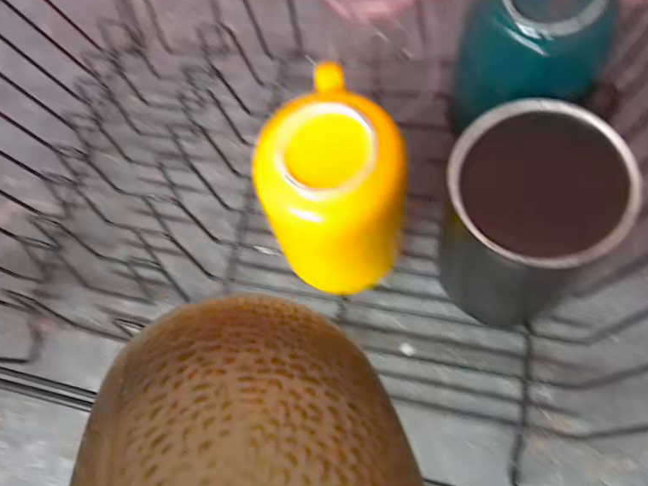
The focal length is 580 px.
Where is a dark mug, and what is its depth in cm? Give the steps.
Position in the image: (543, 179)
Opposite edges: (461, 135), (582, 269)
Apparent size = √((582 − 461)² + (269 − 135)²) = 181 px
Actual size ≈ 7.8 cm
Depth = focal length × actual size / apparent size = 580 × 7.8 / 181 = 25.0 cm
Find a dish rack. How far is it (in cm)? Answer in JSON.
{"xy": [76, 214], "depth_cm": 47.7}
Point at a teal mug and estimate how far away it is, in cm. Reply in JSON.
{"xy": [537, 40], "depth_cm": 27.7}
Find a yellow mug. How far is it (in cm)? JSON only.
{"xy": [332, 161], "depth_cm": 29.1}
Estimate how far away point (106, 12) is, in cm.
56.0
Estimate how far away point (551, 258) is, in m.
0.25
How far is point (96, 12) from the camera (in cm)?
56.4
